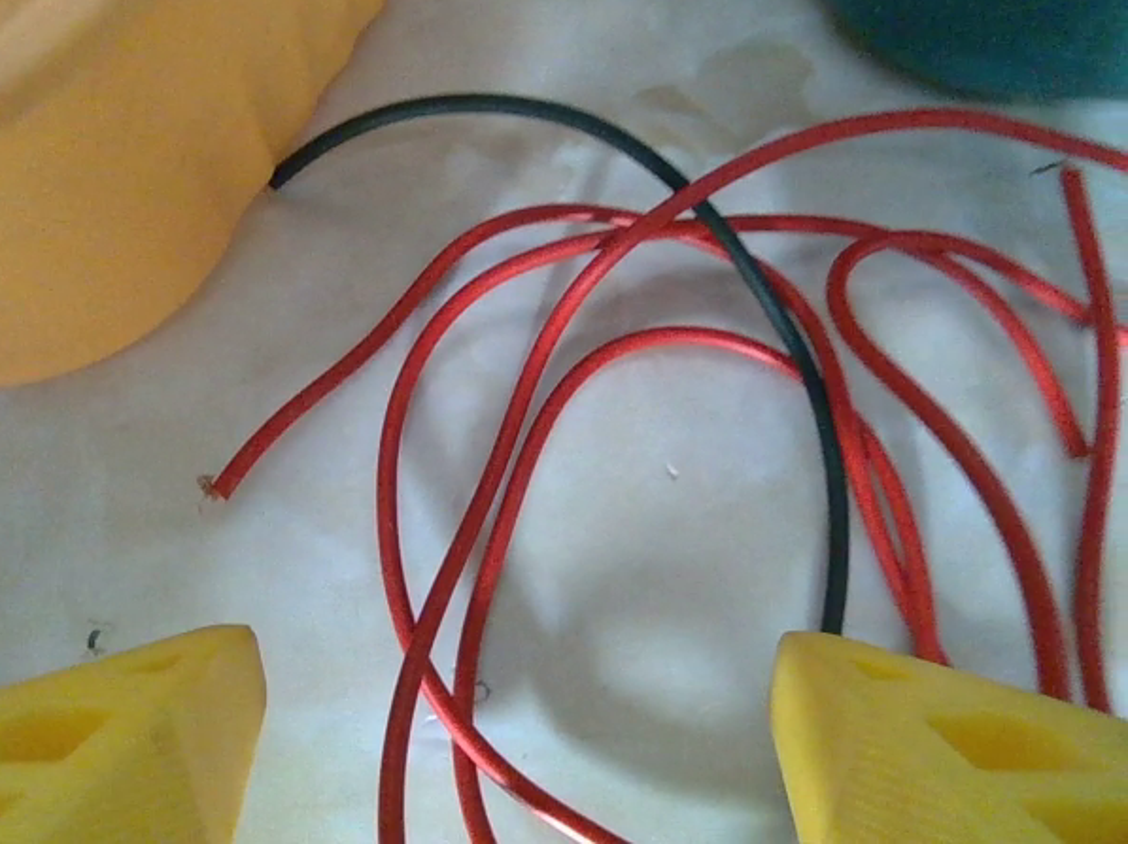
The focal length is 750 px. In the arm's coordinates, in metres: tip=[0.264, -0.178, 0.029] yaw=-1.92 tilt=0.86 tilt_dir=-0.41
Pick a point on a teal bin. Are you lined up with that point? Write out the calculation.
Teal bin: pixel (996, 17)
Spot straight below the gripper: (508, 674)
Error right in the image ≈ 0.105 m
Error up in the image ≈ 0.134 m
Image right, in the arm's axes = (cos(yaw), sin(yaw)) = (cos(-1.92), sin(-1.92)) = (-0.342, -0.940)
Image up, in the arm's axes = (-sin(yaw), cos(yaw)) = (0.940, -0.342)
Move = error right × image right + error up × image up = 0.105 × (-0.342, -0.940) + 0.134 × (0.940, -0.342) = (0.090, -0.145) m
Target = tip + move = (0.264, -0.178) + (0.090, -0.145) = (0.354, -0.323) m
Length of the move = √(0.090² + (-0.145)²) = 0.171 m
Lined up (within 0.02 m)? 0.171 ≥ 0.02, so no
